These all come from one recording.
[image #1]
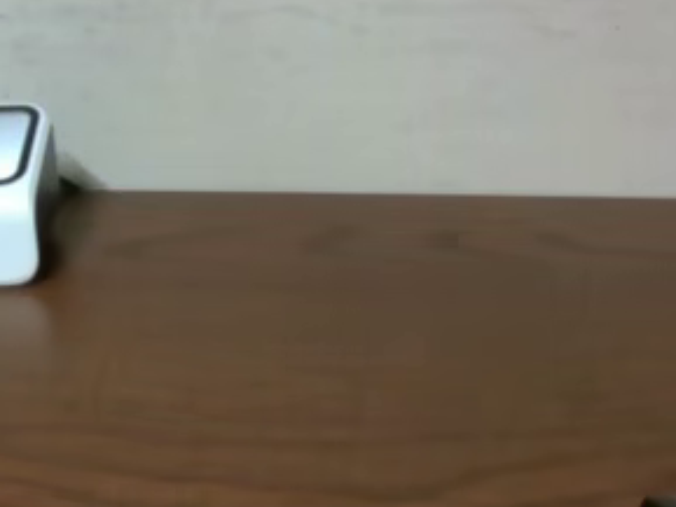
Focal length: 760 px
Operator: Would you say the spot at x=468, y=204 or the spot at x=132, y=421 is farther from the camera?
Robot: The spot at x=468, y=204 is the farther one.
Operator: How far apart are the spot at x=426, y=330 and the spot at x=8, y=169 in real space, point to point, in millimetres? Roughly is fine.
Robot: roughly 280 millimeters
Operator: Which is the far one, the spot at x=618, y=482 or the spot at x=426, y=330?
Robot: The spot at x=426, y=330 is further.
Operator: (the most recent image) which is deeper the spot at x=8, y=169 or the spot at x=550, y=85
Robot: The spot at x=550, y=85, it's more distant.
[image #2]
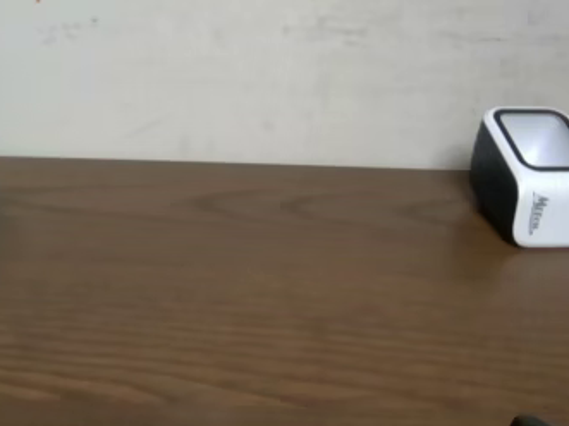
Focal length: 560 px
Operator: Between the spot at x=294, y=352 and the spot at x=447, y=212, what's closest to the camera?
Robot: That would be the spot at x=294, y=352.
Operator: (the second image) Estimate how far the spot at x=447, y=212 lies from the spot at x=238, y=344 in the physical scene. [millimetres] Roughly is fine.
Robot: Best guess: 276 millimeters.
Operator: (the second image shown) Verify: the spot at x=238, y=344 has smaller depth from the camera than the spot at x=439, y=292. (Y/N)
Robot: Y
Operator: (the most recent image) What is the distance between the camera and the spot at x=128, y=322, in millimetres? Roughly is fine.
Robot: The spot at x=128, y=322 sits about 369 millimeters away.
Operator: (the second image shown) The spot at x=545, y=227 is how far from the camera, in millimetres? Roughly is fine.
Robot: It's 485 millimeters away.
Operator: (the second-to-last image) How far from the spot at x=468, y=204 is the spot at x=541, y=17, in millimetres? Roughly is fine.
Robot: Estimated: 141 millimeters.
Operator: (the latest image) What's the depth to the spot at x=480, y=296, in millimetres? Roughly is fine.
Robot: Depth: 430 millimeters.
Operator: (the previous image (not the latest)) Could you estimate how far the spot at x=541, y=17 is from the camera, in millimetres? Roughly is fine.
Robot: Somewhere near 570 millimeters.
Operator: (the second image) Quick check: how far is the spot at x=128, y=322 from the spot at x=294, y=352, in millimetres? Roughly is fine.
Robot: Around 115 millimeters, point to point.
